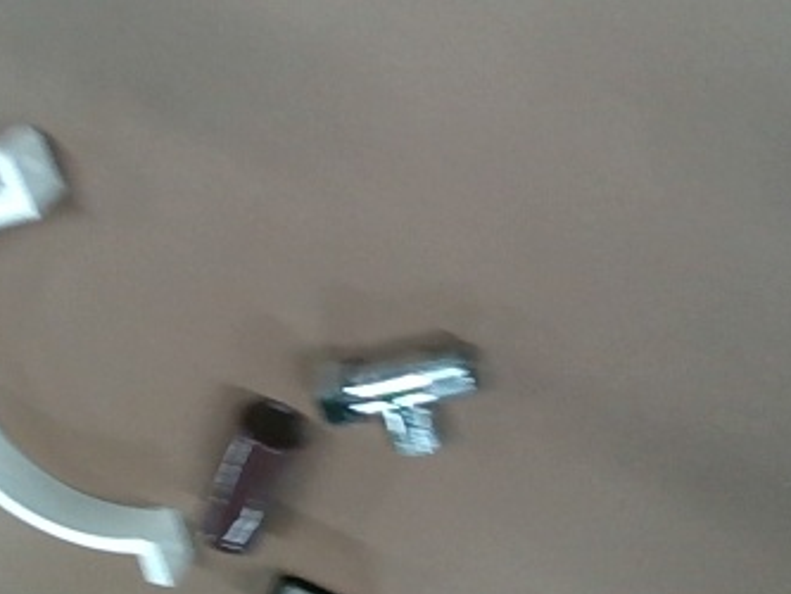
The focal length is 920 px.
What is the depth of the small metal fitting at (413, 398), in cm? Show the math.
Actual size ~ 6.0 cm
Edges: (324, 414), (478, 387)
Size in pixels = sqrt((478 - 324)**2 + (414 - 387)**2) = 156 px
Depth = focal length * actual size / size in pixels = 920 * 6.0 / 156 = 35.4 cm
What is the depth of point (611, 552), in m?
0.37
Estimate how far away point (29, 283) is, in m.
0.38
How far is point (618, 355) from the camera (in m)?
0.34
